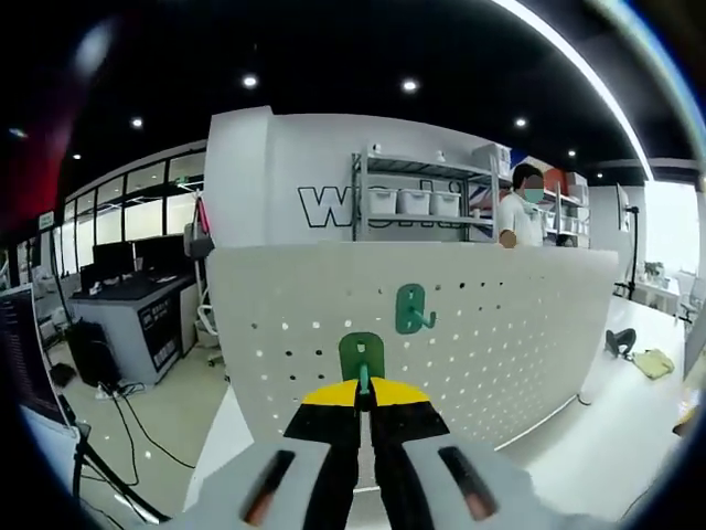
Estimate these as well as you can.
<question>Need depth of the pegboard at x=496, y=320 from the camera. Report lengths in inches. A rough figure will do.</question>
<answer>around 8 inches</answer>
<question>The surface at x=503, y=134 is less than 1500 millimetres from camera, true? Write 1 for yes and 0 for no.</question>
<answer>0</answer>
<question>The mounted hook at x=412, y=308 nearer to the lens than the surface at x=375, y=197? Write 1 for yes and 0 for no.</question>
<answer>1</answer>
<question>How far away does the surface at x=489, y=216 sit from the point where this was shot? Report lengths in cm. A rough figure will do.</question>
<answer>around 260 centimetres</answer>
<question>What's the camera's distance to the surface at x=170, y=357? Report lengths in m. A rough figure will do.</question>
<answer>around 1.50 metres</answer>
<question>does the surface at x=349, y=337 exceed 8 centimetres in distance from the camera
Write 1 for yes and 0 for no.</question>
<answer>1</answer>
